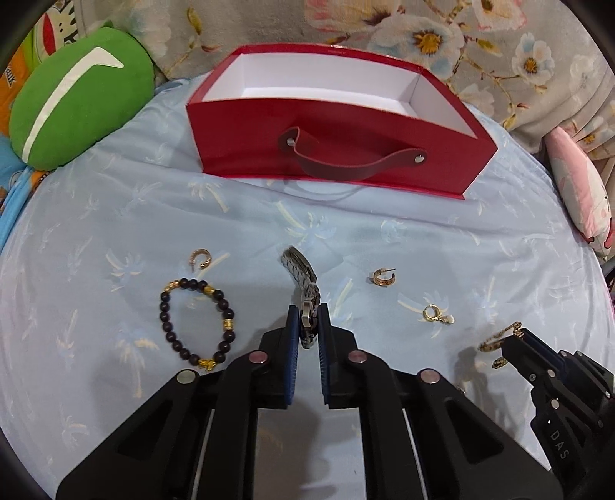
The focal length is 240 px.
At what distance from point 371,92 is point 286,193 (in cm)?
30.9

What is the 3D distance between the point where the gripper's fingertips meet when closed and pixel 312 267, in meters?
0.056

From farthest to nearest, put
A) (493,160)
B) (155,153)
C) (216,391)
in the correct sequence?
(493,160) → (155,153) → (216,391)

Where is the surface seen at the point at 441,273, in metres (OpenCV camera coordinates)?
(0.123, 0.022, 0.192)

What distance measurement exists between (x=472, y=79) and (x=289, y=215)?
590mm

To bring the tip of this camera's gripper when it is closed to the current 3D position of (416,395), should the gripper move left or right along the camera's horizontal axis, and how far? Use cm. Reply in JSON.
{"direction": "right", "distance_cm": 3.4}

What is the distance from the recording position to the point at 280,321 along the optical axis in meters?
0.158

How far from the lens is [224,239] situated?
18.8cm

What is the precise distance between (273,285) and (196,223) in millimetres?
92

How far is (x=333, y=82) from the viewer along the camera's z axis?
338 mm

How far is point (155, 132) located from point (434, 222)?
1.329 ft

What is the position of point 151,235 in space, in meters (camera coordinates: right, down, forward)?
(-0.143, -0.013, 0.184)

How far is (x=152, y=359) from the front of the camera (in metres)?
0.129

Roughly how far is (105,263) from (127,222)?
4.9cm

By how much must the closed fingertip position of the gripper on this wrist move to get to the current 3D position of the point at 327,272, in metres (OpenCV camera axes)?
(0.016, -0.017, 0.051)

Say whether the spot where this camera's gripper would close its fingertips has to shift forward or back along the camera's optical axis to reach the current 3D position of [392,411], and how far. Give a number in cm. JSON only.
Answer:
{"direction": "back", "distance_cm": 8.2}

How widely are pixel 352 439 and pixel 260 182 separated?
0.770 ft

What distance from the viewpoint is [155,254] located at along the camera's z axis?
0.174 metres

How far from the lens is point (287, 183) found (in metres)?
0.233

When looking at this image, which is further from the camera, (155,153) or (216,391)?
(155,153)

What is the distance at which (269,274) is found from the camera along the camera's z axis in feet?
0.580

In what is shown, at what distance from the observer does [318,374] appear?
0.140 m

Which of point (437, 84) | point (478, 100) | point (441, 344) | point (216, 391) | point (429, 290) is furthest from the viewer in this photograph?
point (478, 100)

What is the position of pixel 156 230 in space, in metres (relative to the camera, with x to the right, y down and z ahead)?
(-0.139, -0.018, 0.187)

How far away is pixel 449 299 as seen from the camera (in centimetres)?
17.8

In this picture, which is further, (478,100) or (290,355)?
(478,100)

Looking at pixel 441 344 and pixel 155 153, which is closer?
pixel 441 344
